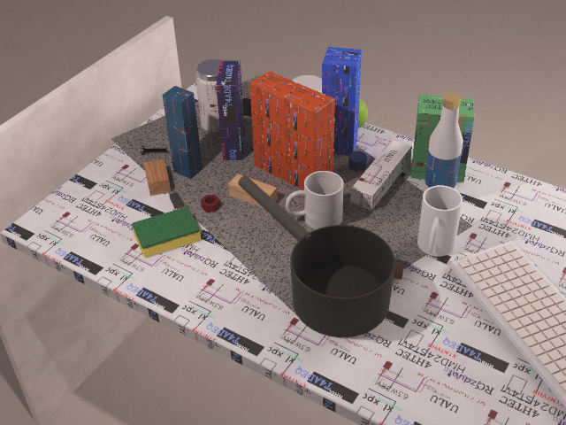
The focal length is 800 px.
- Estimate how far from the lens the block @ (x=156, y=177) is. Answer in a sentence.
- The depth is 1.57 metres.
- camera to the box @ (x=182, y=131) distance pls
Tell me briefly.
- 1.53 metres from the camera.
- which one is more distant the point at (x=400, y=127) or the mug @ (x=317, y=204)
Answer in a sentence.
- The point at (x=400, y=127) is more distant.
